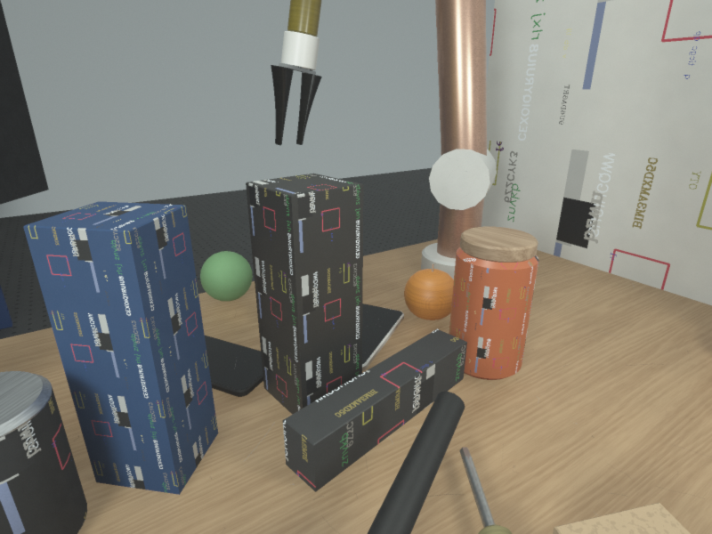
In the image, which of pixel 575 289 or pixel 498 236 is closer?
pixel 498 236

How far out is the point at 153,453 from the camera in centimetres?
32.0

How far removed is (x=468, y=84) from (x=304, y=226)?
0.41m

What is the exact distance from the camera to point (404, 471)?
277mm

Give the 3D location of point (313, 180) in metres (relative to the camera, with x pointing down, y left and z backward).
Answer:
(-0.075, 0.037, -0.383)

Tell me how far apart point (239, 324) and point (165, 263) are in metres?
0.29

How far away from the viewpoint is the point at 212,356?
49.2 cm

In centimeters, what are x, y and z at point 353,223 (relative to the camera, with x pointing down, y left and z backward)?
(-3.6, 0.2, -37.3)

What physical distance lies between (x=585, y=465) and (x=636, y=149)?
51.7cm

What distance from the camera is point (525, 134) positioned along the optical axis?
822 mm

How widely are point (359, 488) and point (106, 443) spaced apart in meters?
0.19

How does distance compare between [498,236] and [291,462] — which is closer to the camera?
[291,462]

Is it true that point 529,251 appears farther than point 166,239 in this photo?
Yes

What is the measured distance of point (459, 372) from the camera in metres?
0.46

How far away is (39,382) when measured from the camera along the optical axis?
28.1cm

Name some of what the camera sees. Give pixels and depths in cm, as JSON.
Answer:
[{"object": "jar", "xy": [493, 298], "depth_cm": 42.6}, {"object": "box", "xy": [370, 408], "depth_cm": 35.6}]

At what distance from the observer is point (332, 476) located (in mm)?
344

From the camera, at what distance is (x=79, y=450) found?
373 millimetres
